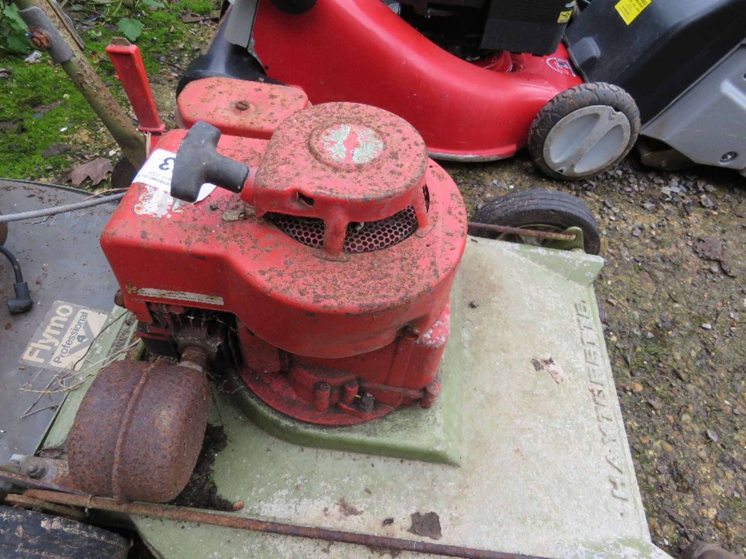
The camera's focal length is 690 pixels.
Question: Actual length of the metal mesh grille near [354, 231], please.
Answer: 12.6 cm

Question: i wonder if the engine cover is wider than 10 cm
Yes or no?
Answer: yes

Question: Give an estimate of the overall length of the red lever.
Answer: 10.1 cm

